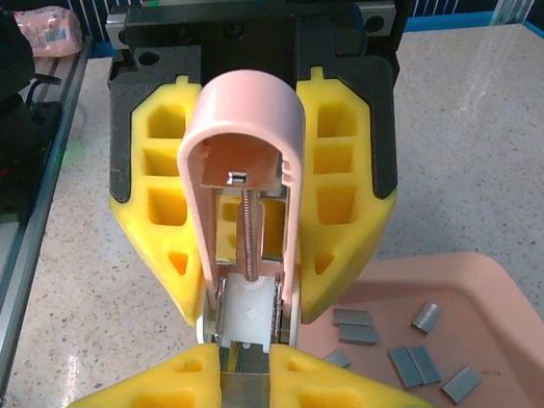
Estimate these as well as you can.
> Along the direction of approach, how far does the spring at pixel (251,234) lie ahead of the tips (mm)? Answer in JSON.
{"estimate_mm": 15}
> What forward distance along the tool axis separates the fingertips from the pink tray at pixel (509,306) (mm)? Answer in JSON.
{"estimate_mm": 157}
> Should the end effector go left or right so it's aligned with the pink tray at pixel (509,306)? Answer in JSON.
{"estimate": "right"}
> In the image from the wrist camera, what shift lines the gripper up on the small pink stapler at pixel (249,119) (mm)? Answer in JSON. Use signs: + is right and up.
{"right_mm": 0, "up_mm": 57}
> The gripper should point straight at the spring at pixel (251,234). How far must it move in each in-plane direction (mm)? Answer in JSON. Positive means right and up.
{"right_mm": 1, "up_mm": 27}
